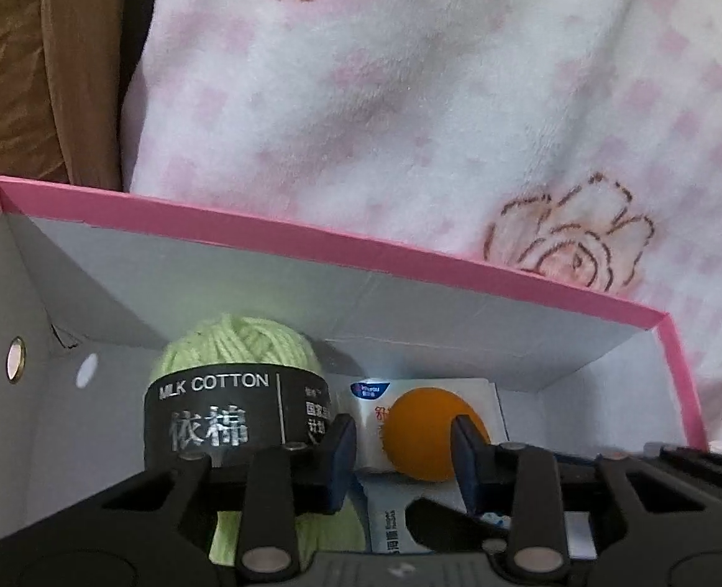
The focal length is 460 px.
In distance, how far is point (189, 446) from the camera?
4.94 inches

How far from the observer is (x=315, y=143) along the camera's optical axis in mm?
149

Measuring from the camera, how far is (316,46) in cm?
12.6

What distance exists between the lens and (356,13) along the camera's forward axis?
0.390 feet

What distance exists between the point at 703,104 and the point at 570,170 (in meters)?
0.068

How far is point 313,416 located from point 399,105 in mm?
104

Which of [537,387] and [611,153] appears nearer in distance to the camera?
[611,153]

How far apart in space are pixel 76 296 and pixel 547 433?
0.784 feet

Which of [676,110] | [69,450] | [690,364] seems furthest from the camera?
[690,364]

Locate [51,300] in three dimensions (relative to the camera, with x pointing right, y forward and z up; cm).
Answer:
(-12.4, 15.5, -0.1)

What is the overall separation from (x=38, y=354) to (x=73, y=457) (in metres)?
0.050

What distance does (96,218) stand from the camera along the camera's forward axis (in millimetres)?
119

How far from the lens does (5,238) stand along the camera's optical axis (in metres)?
0.121

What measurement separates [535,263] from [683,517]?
5.29 inches

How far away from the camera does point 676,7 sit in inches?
4.45

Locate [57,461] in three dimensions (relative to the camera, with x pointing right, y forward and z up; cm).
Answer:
(-13.7, 16.4, -7.2)

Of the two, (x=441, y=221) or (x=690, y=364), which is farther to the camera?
(x=690, y=364)

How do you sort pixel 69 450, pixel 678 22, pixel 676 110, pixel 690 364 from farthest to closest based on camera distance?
pixel 690 364 > pixel 69 450 > pixel 676 110 > pixel 678 22

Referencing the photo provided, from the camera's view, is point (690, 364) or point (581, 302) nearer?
point (581, 302)

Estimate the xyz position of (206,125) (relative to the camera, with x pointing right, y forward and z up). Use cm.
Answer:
(-5.2, 14.1, 5.6)

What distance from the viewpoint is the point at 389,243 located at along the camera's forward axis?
0.446 feet

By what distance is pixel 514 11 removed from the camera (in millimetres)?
118
